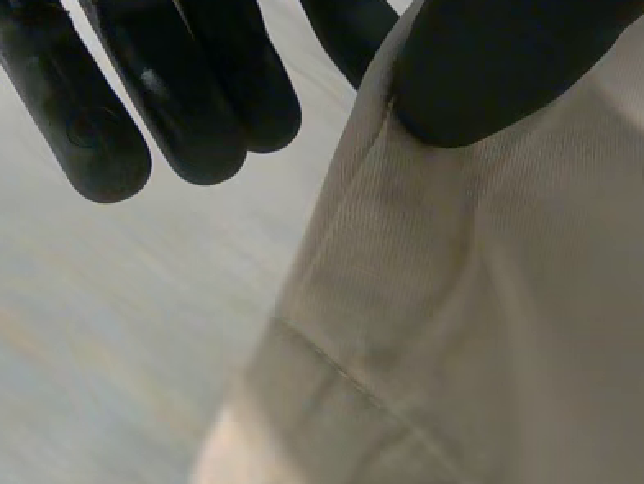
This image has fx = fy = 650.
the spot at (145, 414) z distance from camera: 522 millimetres
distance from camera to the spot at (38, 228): 537 millimetres
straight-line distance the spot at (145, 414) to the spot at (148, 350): 50 millimetres
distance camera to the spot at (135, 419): 521 millimetres
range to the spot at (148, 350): 530 millimetres
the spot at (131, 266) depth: 538 millimetres
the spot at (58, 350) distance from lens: 524 millimetres
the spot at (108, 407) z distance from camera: 521 millimetres
